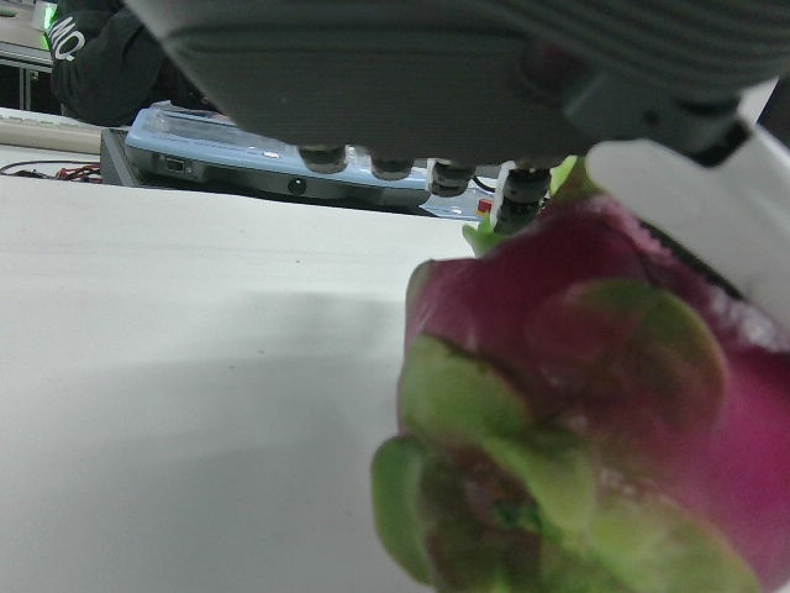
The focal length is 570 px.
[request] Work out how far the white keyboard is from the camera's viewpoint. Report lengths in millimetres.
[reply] 723 mm
